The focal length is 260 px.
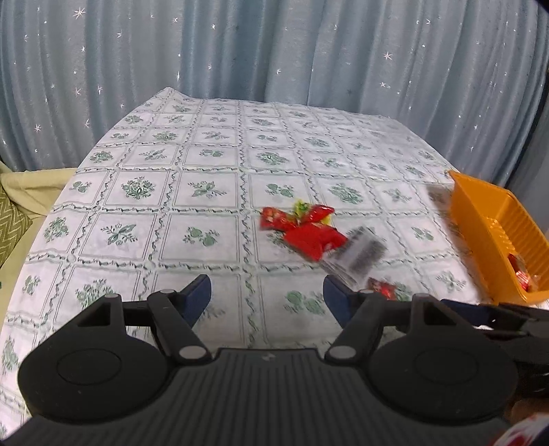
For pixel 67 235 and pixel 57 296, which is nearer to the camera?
pixel 57 296

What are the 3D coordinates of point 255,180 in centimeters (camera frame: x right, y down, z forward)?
(-1.7, -5.2, 36.7)

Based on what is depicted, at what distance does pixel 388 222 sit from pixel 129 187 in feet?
1.21

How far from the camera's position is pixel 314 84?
698 mm

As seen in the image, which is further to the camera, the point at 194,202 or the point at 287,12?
the point at 287,12

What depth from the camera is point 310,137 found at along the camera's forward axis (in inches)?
20.11

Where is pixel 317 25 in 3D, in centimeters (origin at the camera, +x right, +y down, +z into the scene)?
(14.3, -54.6, 56.8)

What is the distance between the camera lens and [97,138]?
699 millimetres

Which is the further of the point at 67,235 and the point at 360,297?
the point at 67,235

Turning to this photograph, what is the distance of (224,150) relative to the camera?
1.387 feet

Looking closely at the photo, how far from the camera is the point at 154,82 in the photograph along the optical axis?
2.101ft

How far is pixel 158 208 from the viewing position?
0.30 metres

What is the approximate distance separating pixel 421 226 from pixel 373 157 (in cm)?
19.5

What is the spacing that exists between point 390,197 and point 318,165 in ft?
0.43

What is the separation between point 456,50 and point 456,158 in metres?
0.58

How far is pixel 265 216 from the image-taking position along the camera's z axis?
11.75 inches

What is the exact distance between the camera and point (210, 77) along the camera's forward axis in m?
0.67

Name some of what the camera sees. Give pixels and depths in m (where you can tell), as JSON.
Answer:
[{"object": "clear black-printed packet", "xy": [359, 254]}, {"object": "orange tray", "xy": [480, 220], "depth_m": 0.267}, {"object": "green-patterned white tablecloth", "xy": [206, 192], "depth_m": 0.335}]
